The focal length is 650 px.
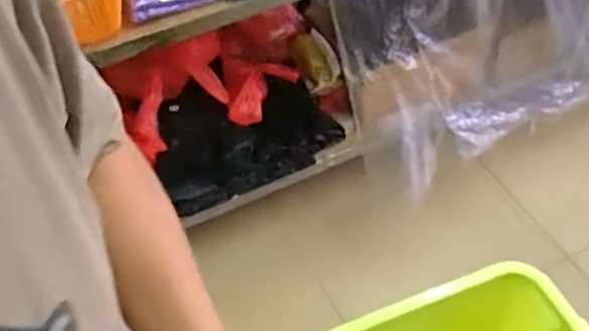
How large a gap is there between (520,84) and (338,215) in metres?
0.649

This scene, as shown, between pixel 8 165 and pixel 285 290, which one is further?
pixel 285 290

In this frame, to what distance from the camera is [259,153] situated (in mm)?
1729

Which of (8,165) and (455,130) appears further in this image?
(455,130)

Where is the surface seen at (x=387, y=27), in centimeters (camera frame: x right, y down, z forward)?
(20.9, -30.7, 142.7)

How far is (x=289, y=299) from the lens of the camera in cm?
174.9

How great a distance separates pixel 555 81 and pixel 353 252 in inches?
31.69

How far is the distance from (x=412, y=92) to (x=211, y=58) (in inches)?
21.47

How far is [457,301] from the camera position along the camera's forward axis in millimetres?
1086

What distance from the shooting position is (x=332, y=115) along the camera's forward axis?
1.784m

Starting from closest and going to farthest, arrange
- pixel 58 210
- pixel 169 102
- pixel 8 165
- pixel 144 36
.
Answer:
pixel 8 165, pixel 58 210, pixel 144 36, pixel 169 102

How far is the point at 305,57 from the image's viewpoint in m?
1.782

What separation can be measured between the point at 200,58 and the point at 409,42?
54.8cm

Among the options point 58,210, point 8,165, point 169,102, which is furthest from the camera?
point 169,102

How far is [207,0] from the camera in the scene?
127.4cm

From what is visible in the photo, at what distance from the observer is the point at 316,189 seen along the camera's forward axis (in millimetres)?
1790

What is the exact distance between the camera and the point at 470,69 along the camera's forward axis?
1703 mm

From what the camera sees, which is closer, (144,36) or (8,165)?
(8,165)

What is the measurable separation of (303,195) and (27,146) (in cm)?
151.6

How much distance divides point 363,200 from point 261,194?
0.280 meters

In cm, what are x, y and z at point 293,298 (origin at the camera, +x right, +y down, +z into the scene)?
(0.3, 35.7, 174.9)

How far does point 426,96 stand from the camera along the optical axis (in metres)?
1.610

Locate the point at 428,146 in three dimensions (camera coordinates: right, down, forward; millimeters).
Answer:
(360, -52, 1702)
